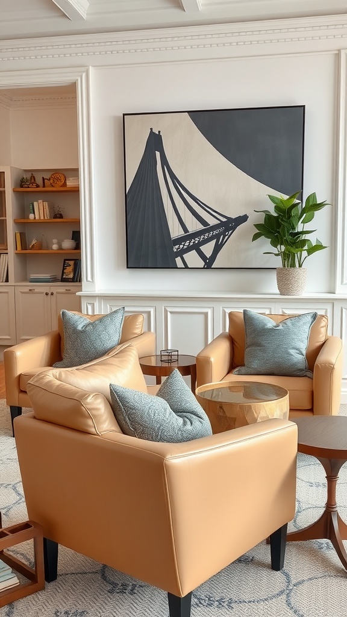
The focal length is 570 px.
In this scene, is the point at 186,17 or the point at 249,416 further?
the point at 186,17

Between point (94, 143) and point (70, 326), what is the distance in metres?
1.86

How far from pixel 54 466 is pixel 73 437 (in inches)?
6.4

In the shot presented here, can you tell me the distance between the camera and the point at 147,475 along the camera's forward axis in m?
1.65

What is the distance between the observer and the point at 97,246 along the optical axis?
4965 mm

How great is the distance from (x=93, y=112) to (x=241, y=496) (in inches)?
152

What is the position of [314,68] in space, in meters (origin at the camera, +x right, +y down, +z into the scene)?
(1.10, -1.87, 4.45)

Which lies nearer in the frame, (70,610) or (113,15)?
(70,610)

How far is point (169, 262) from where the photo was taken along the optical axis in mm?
4812

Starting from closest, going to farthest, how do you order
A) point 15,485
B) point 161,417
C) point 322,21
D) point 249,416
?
point 161,417 < point 249,416 < point 15,485 < point 322,21

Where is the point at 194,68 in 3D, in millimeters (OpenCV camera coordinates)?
(168, -1942, 4625)

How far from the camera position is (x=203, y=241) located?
4734 mm

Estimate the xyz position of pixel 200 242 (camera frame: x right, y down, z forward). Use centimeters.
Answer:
(22, -55, 474)

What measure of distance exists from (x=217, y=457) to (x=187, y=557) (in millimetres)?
298

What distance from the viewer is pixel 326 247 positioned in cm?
454

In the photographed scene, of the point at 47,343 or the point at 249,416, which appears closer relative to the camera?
the point at 249,416

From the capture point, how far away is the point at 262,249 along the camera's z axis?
4672 millimetres

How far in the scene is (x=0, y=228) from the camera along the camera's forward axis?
21.5 feet

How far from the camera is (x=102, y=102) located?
15.8ft

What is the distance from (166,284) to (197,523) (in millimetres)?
3319

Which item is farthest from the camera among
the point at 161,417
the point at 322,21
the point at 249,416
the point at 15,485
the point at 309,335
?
the point at 322,21

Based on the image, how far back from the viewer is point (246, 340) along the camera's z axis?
3668 mm

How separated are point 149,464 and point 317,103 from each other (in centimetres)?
371
